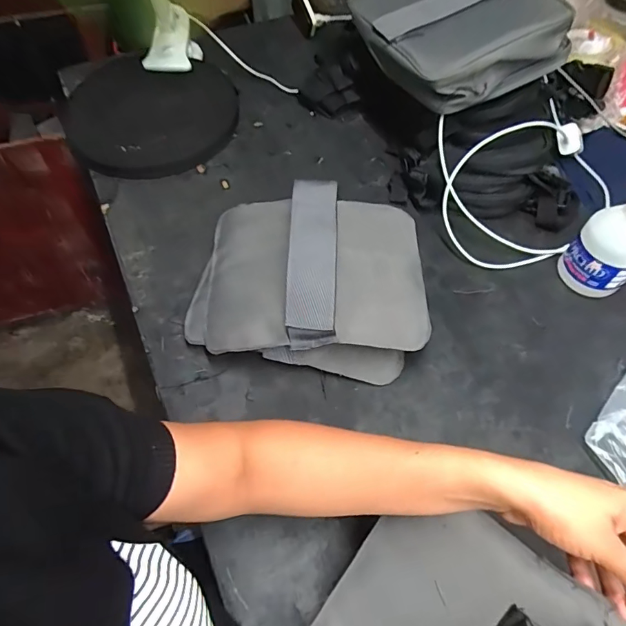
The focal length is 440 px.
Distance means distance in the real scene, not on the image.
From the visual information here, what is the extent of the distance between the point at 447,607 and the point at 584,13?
3.009 feet

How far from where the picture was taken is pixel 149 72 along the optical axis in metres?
0.80

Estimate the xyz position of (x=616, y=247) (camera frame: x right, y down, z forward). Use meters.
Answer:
(0.355, -0.076, 0.512)

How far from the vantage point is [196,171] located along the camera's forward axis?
694 millimetres

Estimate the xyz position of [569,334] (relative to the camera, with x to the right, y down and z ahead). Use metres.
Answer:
(0.323, 0.027, 0.553)

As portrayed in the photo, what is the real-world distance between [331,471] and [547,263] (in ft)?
1.48

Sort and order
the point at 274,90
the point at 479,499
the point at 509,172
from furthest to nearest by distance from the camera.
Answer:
the point at 274,90
the point at 509,172
the point at 479,499

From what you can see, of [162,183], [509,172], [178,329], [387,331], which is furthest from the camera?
[162,183]

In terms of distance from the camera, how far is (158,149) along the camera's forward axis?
0.68 meters

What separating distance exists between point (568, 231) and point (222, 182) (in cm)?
52.4

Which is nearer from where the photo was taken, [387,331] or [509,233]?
[387,331]

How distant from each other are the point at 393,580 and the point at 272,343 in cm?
25.0

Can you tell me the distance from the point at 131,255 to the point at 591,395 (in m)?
0.60

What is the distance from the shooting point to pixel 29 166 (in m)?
1.02

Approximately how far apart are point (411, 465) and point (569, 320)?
37.0 centimetres

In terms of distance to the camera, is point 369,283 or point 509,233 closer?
point 369,283

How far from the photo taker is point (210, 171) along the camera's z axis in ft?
2.30

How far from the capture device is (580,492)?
0.28m

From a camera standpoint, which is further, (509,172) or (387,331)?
(509,172)

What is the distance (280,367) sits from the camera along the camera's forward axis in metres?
0.51

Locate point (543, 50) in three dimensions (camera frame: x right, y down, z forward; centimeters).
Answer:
(29.2, -33.2, 55.5)

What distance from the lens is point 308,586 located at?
403 mm

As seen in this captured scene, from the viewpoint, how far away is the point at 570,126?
0.67 metres
